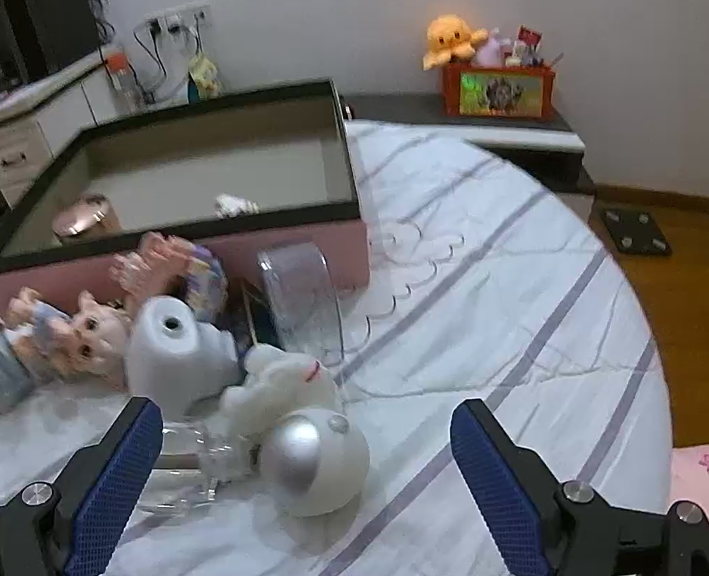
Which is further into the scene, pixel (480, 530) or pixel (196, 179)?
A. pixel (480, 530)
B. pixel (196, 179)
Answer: B
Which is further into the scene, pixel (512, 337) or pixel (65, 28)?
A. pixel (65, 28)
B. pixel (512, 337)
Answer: A
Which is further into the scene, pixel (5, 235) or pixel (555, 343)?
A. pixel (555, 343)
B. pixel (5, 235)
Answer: B
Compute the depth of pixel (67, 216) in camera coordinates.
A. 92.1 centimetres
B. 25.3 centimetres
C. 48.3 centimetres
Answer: B
